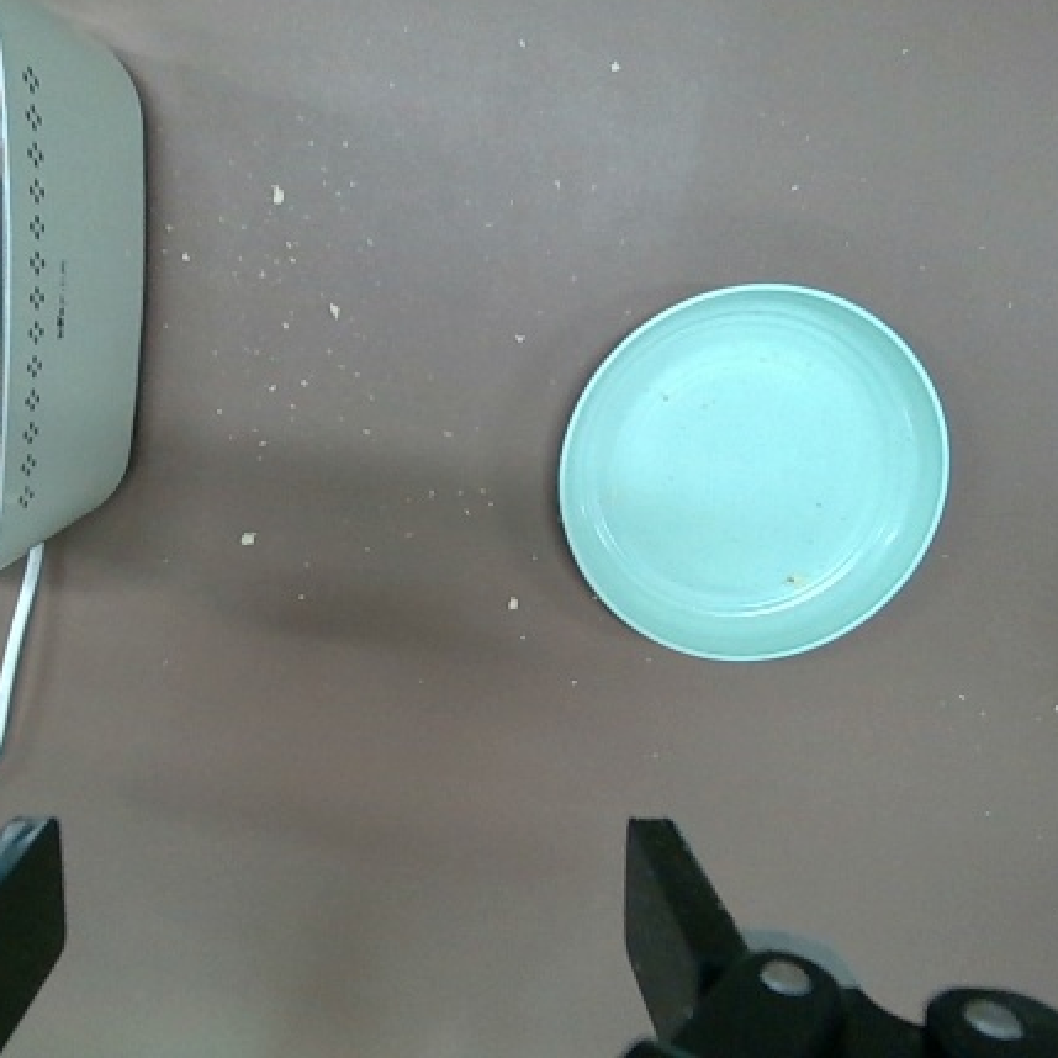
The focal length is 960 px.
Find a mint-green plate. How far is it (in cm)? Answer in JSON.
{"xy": [753, 472], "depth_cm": 50.8}
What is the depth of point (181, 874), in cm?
57.9
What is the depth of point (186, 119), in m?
0.487
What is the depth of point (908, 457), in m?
0.494
